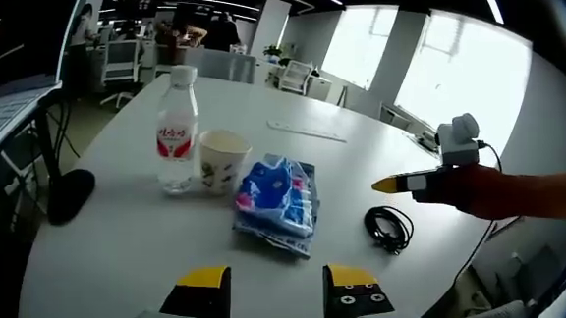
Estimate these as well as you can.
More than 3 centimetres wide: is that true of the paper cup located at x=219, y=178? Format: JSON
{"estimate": true}
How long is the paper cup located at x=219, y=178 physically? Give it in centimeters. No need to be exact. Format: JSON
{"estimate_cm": 9}
